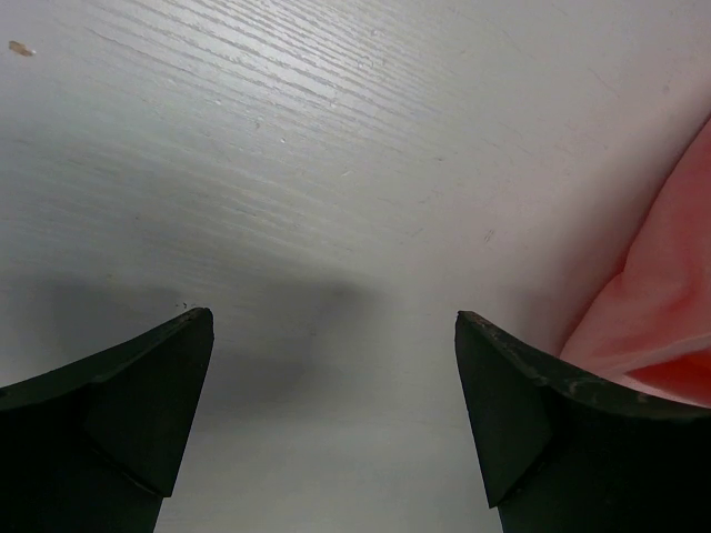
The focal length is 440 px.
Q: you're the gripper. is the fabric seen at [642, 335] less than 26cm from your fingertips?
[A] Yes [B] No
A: A
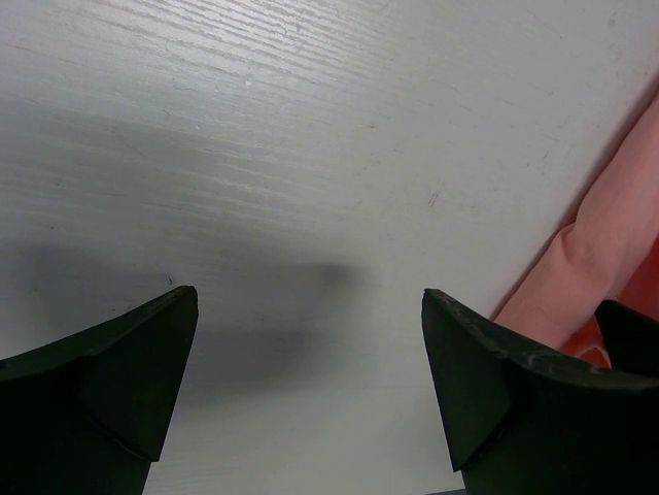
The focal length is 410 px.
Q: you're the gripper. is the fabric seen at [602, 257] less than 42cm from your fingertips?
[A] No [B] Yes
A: B
